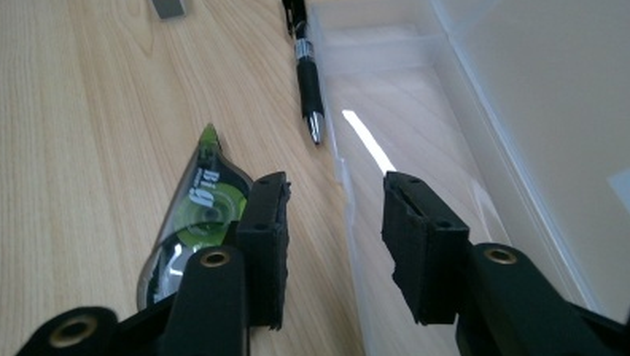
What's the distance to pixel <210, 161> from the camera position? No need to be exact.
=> Approximately 0.16 m.
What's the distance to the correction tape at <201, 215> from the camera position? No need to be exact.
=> Approximately 0.14 m.
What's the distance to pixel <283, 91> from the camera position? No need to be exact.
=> Approximately 0.20 m.
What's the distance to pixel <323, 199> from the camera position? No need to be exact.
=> Approximately 0.16 m.
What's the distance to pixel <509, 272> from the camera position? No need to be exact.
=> Approximately 0.06 m.
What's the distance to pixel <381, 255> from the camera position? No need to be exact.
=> Approximately 0.14 m.
